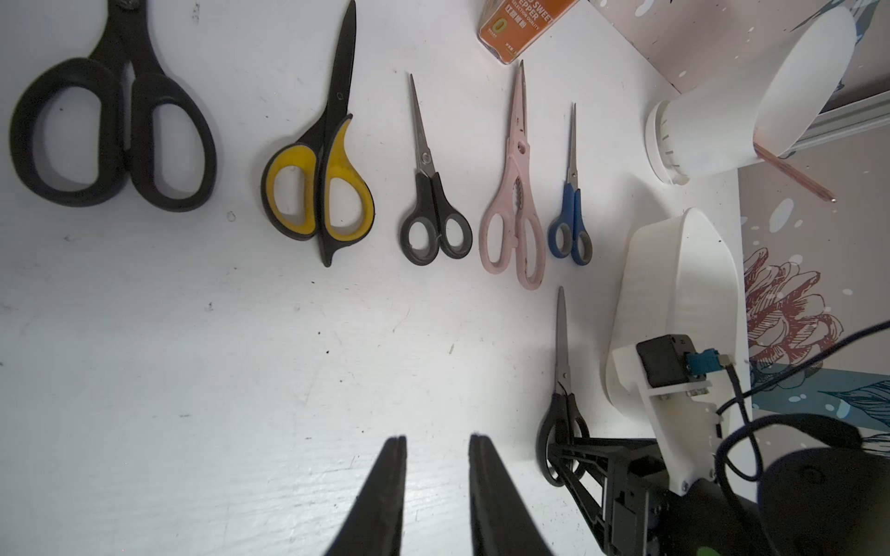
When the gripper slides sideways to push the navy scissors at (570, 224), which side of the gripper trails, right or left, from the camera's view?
Left

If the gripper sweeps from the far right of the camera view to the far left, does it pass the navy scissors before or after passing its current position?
Before

